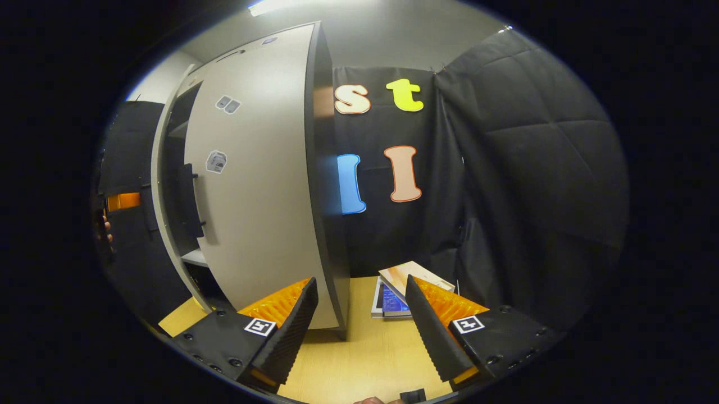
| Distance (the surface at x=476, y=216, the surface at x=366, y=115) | 31 inches |
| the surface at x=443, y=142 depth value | 32 inches |
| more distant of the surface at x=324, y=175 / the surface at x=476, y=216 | the surface at x=476, y=216 |
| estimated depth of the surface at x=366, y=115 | 30 inches |
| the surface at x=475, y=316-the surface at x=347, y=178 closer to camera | the surface at x=475, y=316 |
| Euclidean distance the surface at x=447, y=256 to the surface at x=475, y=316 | 38 inches |
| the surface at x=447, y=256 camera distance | 35 inches |
